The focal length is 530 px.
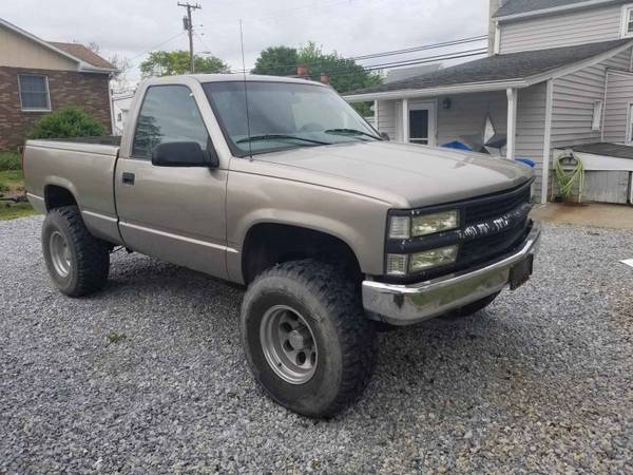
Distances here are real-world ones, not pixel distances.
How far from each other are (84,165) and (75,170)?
174mm

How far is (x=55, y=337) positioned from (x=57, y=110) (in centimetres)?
1756

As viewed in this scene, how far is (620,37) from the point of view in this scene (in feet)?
53.9

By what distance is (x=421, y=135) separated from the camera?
48.7ft

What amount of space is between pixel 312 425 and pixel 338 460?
1.12 ft

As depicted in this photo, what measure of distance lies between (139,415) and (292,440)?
0.95 meters

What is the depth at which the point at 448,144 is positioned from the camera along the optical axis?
41.0 ft

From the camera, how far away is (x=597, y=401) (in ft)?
10.3

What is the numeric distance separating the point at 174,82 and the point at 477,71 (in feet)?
38.9

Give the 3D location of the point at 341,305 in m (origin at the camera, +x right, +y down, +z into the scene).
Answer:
(0.13, 0.36, 2.78)

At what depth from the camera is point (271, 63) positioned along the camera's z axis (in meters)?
60.0

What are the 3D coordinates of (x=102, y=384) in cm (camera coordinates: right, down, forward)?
(-141, 97, 349)

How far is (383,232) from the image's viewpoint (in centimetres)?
255

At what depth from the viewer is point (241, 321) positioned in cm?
326

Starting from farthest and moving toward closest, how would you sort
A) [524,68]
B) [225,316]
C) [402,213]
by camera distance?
1. [524,68]
2. [225,316]
3. [402,213]

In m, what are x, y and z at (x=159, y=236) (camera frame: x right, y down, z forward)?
(-1.15, 0.00, 3.87)

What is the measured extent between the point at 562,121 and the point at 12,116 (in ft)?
59.0

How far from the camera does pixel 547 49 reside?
682 inches

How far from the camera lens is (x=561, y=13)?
17.3m

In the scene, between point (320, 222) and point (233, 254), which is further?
point (233, 254)

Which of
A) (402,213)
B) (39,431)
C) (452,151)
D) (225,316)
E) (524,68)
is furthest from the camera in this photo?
(524,68)

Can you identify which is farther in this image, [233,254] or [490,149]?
[490,149]

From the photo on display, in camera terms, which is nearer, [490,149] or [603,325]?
[603,325]
